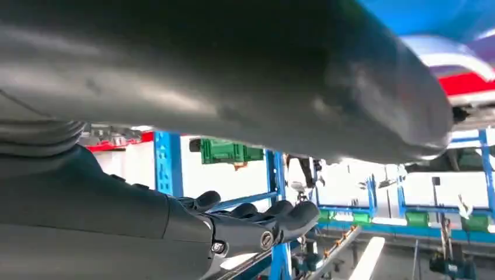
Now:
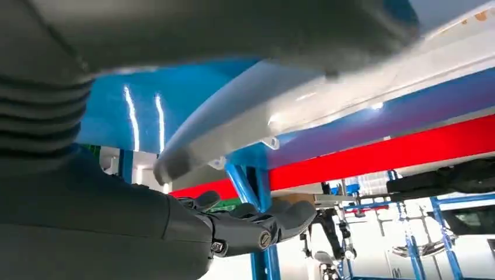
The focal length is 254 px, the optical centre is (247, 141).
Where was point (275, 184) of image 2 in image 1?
hidden
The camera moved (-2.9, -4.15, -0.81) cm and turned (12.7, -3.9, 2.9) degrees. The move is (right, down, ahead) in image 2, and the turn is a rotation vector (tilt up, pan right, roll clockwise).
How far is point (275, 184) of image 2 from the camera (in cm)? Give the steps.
In image 1: hidden, so can't triangulate
Depth: about 50.0 cm
